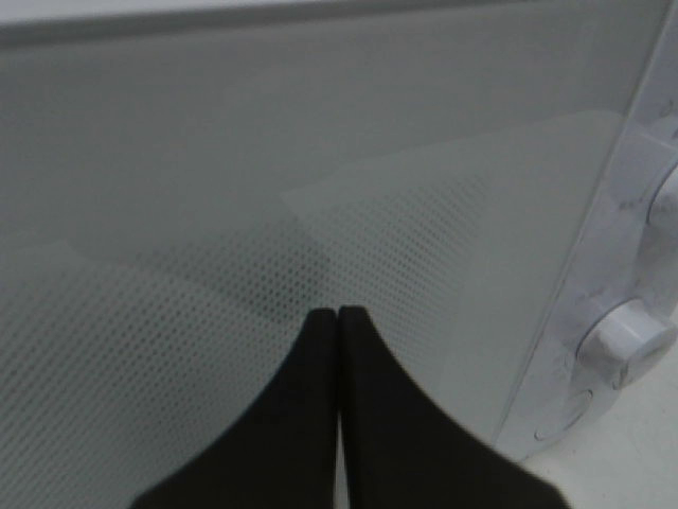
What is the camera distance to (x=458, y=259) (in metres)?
0.163

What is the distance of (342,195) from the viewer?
0.128 metres

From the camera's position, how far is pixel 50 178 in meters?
0.095

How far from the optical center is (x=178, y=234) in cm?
11.1

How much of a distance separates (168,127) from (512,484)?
0.268 feet

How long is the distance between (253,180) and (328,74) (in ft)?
0.091

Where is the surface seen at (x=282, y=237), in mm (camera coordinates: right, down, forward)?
(-13, 1, 125)

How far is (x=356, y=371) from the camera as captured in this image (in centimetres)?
8.9

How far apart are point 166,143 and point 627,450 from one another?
1.064ft

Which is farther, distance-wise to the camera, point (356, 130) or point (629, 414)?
point (629, 414)

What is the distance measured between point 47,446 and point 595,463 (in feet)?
0.960

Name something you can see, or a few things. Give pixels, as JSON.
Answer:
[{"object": "dotted door glass", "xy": [213, 319]}]

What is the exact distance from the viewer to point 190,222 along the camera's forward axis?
0.365 feet

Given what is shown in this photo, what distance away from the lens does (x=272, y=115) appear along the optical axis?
0.109 m

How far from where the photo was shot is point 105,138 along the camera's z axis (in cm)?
9.6

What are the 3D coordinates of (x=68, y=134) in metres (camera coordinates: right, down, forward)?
(-0.047, -0.017, 0.093)

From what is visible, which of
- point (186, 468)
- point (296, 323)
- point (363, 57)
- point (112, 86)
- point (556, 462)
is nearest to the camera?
point (186, 468)

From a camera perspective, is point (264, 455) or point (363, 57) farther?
point (363, 57)
